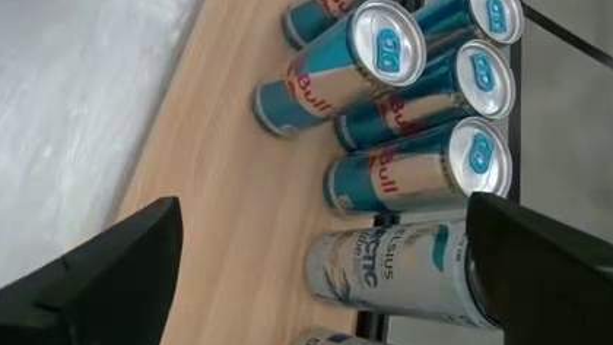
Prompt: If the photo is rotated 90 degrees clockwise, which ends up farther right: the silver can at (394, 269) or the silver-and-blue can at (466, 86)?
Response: The silver-and-blue can.

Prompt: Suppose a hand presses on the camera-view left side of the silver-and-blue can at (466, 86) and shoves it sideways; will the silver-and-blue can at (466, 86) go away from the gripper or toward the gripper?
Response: Away from the gripper.

